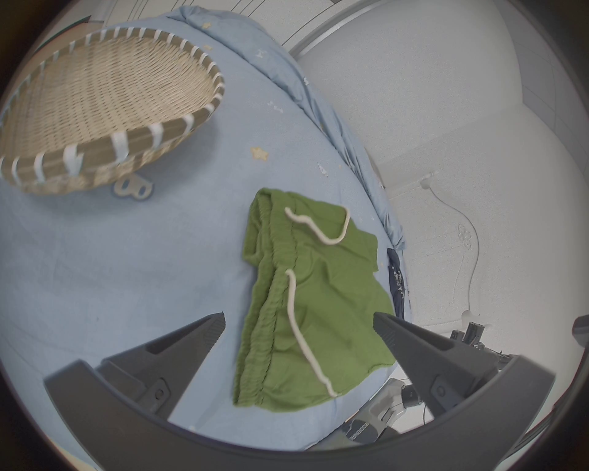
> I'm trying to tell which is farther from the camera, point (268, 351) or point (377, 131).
Point (377, 131).
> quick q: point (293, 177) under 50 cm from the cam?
Yes.
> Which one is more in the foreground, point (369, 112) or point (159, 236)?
Point (159, 236).
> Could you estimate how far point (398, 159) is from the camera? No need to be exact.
Approximately 163 cm.
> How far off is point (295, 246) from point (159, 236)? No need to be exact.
Approximately 14 cm.
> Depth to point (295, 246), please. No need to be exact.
Approximately 18 cm.
